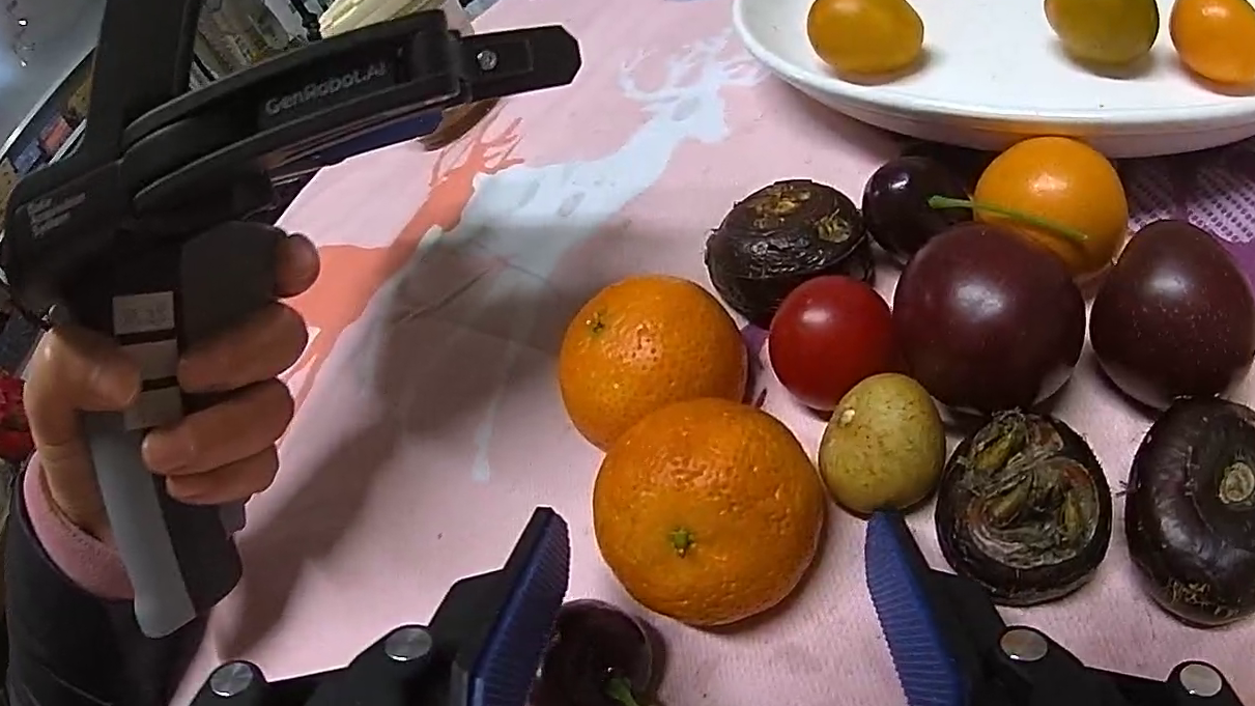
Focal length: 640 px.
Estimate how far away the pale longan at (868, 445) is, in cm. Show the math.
Physical span ~ 2.5 cm
Edge pixels: (818, 451), (945, 437)
Apparent span = sqrt((945 - 818)**2 + (451 - 437)**2) = 128 px
Distance from the camera = focal length * physical span / apparent span = 640 * 2.5 / 128 = 12.5 cm
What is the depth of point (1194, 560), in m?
0.08
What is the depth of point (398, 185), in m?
0.34
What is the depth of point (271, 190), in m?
0.13
